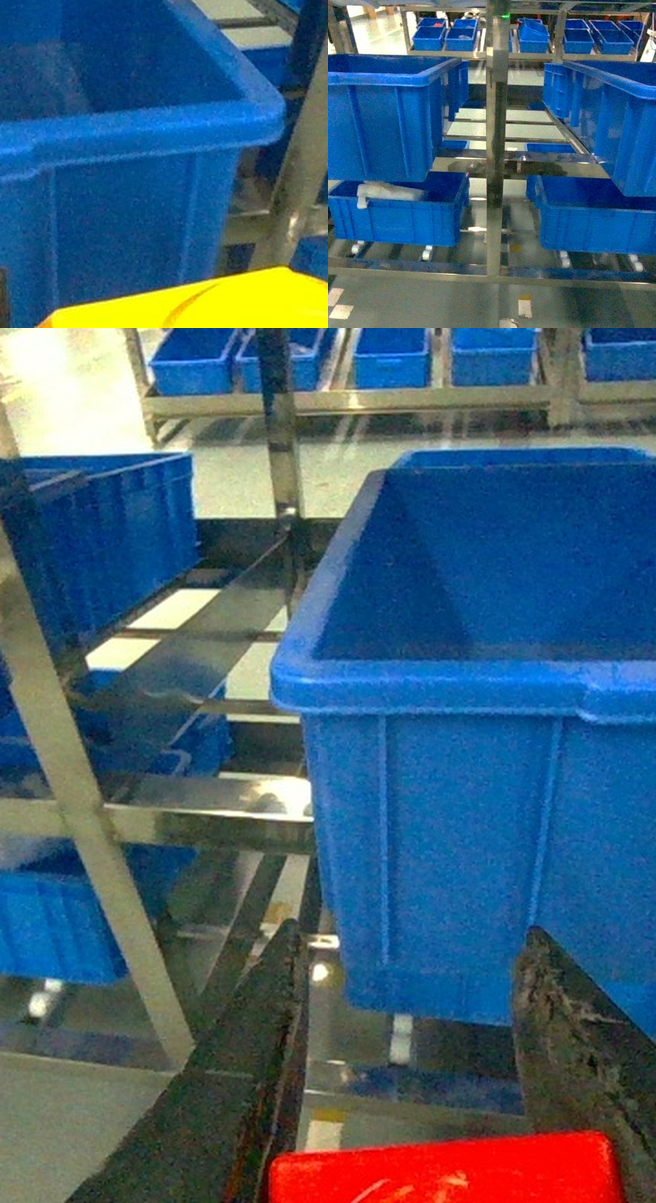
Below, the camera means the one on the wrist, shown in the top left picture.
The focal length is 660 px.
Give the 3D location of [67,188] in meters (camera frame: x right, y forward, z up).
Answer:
(-0.043, 0.289, -0.011)

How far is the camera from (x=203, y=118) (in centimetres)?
29.0

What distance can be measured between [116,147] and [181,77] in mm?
126

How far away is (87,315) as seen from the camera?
82mm

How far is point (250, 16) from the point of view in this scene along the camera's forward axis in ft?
3.376

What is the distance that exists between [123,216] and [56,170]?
0.048 meters

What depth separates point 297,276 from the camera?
0.075 metres

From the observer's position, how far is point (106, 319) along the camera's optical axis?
8.1 cm

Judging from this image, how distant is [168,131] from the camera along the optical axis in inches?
11.13

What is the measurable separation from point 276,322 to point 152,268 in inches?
10.92

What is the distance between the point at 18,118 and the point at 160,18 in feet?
0.789

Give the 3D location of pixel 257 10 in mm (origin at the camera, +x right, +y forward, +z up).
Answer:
(143, 1068, 243)

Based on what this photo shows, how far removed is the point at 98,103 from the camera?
0.609 m

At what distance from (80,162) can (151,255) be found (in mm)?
81

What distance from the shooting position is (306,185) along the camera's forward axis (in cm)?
52.9

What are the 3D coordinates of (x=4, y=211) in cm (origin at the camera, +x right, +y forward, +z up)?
(-7.0, 28.2, -2.1)

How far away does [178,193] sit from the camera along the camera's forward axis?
313 mm

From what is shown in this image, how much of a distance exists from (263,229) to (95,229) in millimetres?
271
